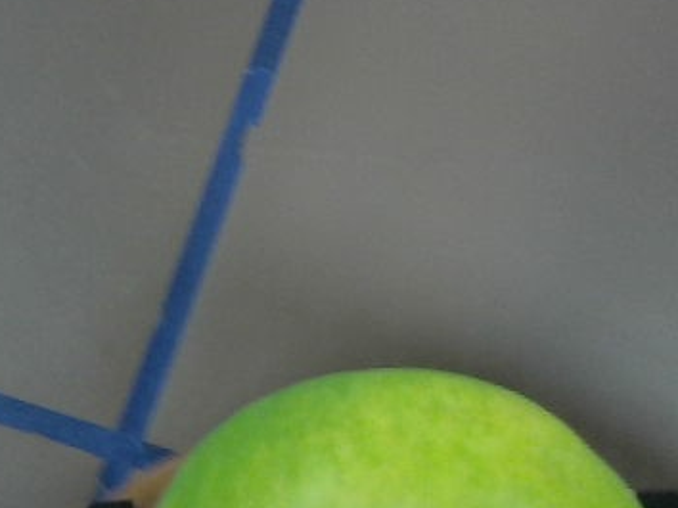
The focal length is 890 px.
Pixel (35, 92) sits 0.29 m from the camera.
By my estimate, pixel (642, 434) is 0.33 m from the camera.
Measured from the camera, pixel (123, 163) is 0.30 m away.
Pixel (636, 83) is at a depth of 0.31 m.
